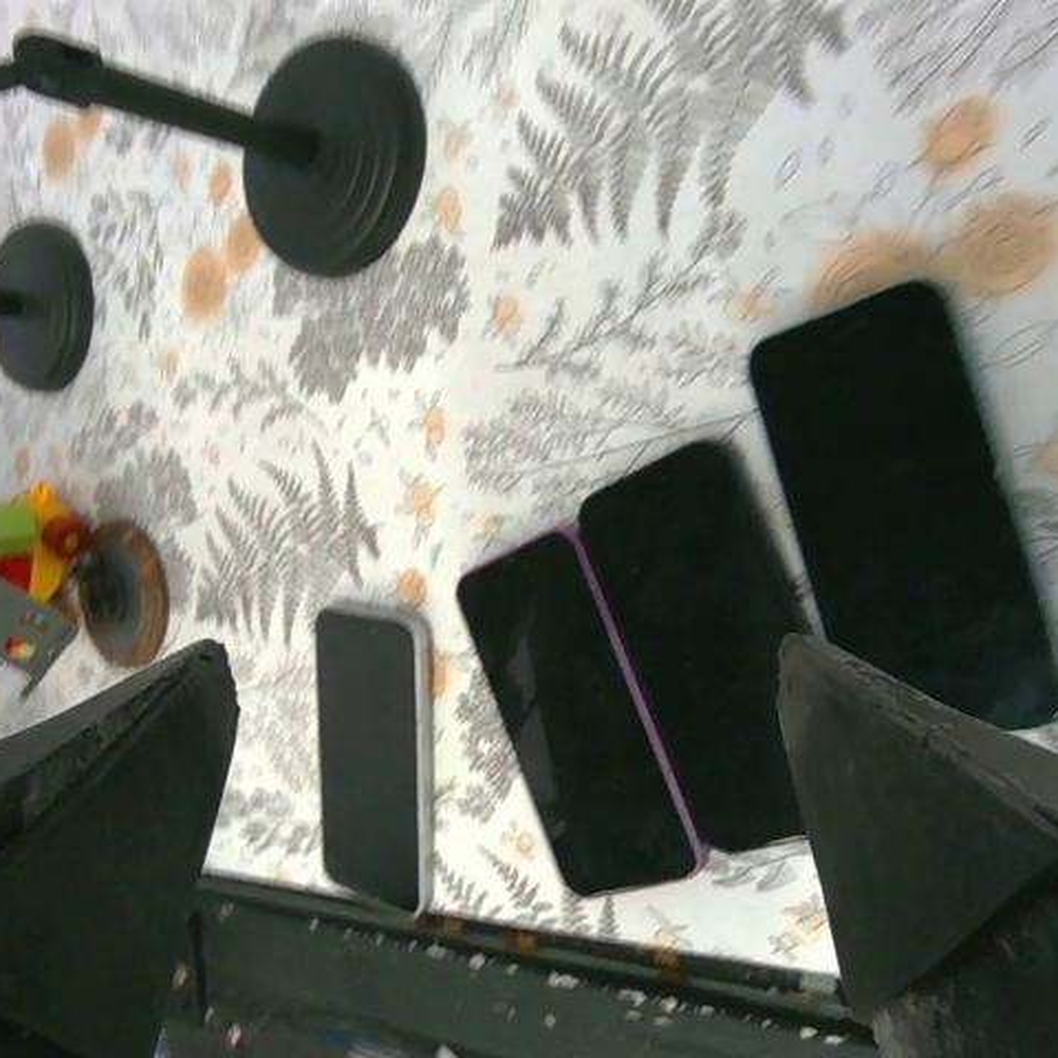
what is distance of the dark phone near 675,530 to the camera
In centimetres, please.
I'd estimate 35.7 centimetres.
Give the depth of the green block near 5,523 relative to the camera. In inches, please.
Its depth is about 23.2 inches.
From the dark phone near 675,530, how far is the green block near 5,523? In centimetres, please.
They're about 44.1 centimetres apart.
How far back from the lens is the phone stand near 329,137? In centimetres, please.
Maybe 43.9 centimetres.
